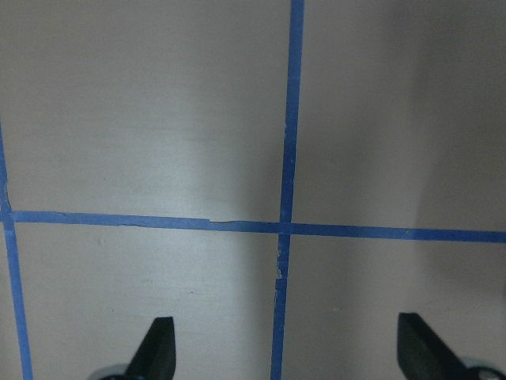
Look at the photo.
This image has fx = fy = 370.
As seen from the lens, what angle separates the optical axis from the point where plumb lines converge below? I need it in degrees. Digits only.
13
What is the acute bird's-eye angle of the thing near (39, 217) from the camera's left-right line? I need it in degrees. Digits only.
2
